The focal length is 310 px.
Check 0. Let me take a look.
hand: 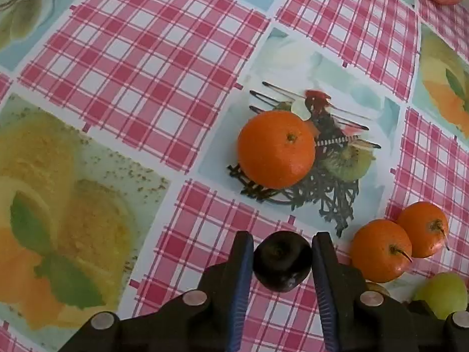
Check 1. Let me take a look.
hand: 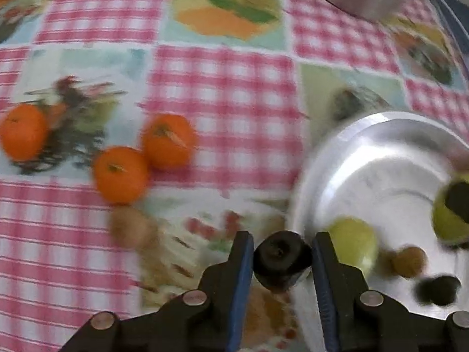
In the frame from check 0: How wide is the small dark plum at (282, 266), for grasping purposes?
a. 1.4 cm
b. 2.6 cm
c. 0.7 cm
b.
